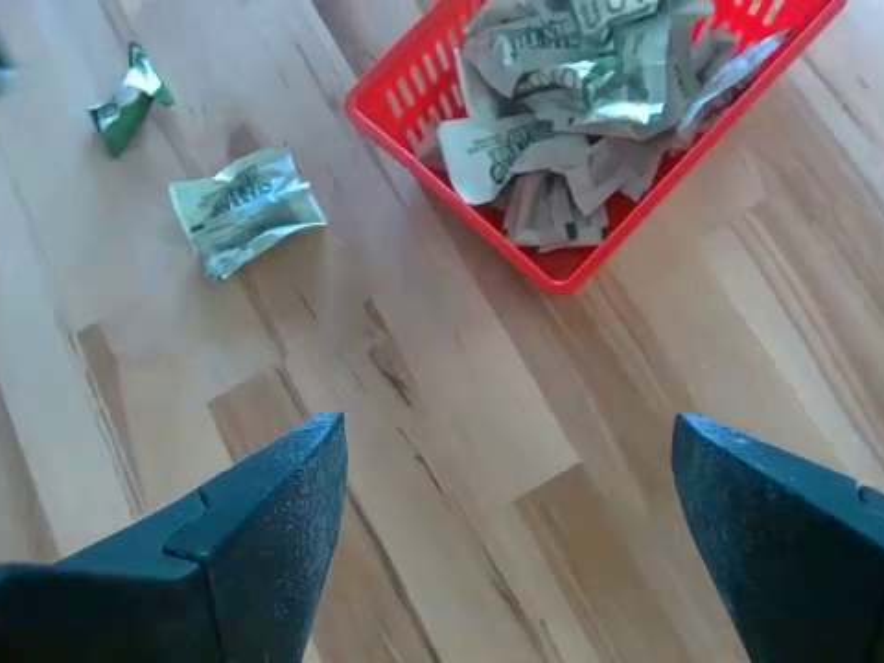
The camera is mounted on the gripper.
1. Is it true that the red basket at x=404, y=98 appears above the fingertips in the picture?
Yes.
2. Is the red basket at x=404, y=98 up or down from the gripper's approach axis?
To aim directly at the red basket at x=404, y=98, the end effector must shift, in its own frame, up.
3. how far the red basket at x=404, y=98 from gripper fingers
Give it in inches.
About 7.1 inches straight-line.
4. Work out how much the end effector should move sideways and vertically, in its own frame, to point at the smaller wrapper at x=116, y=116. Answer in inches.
Move 7.2 inches to the left and 2.1 inches up.
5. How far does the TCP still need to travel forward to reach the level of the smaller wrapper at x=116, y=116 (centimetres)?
Still 21.9 centimetres.
